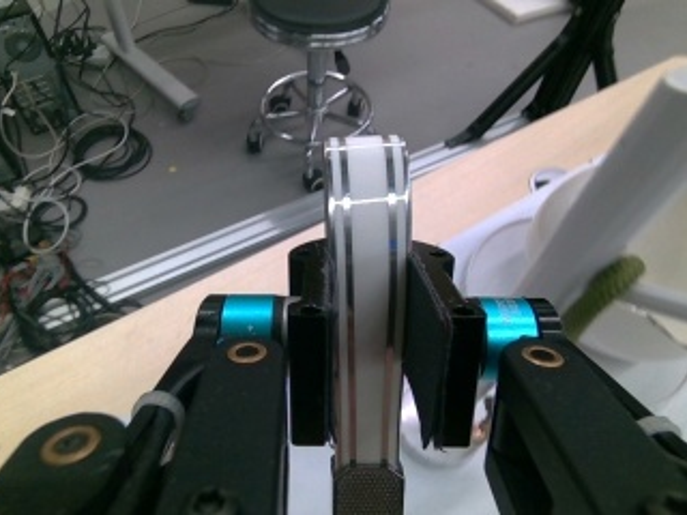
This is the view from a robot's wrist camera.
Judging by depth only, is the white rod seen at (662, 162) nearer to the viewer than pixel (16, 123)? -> Yep
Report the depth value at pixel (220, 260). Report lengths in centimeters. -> 113.9 centimeters
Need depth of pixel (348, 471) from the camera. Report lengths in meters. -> 0.091 meters
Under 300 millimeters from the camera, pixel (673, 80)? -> Yep
